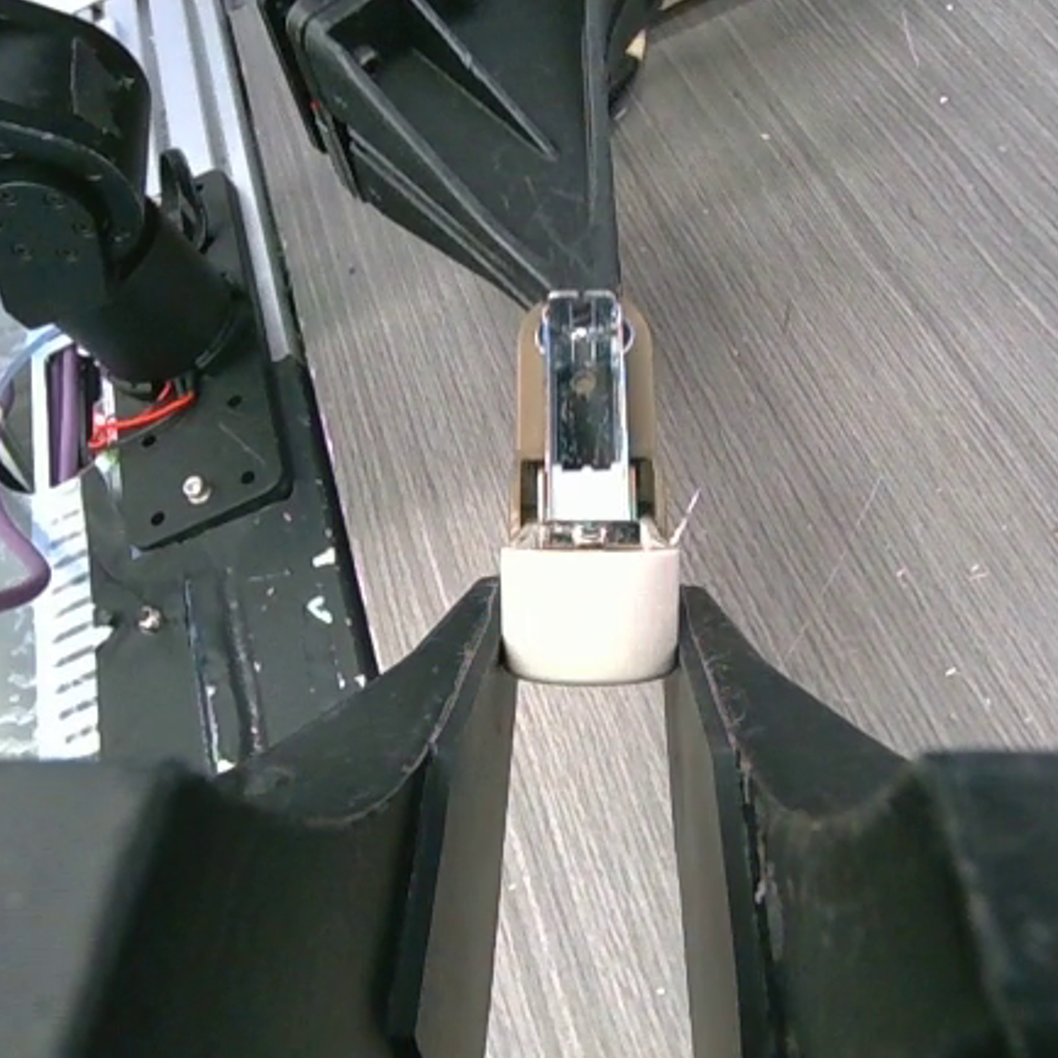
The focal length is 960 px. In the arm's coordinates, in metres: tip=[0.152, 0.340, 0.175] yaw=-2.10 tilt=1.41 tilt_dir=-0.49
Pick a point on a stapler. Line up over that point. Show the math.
Stapler: pixel (585, 516)
Going straight down, the gripper lands at: (718, 819)
Offset right in the picture ≈ -0.001 m
Offset up in the picture ≈ 0.018 m
Picture right, in the arm's axes = (cos(yaw), sin(yaw)) = (cos(-2.10), sin(-2.10)) = (-0.505, -0.863)
Picture up, in the arm's axes = (-sin(yaw), cos(yaw)) = (0.863, -0.505)
Move = offset right * picture right + offset up * picture up = -0.001 * (-0.505, -0.863) + 0.018 * (0.863, -0.505) = (0.016, -0.008) m
New position = tip + move = (0.152, 0.340) + (0.016, -0.008) = (0.168, 0.332) m
Length of the move = sqrt(0.016^2 + (-0.008)^2) = 0.018 m
Lined up already (within 0.02 m)? 0.018 < 0.02, so yes
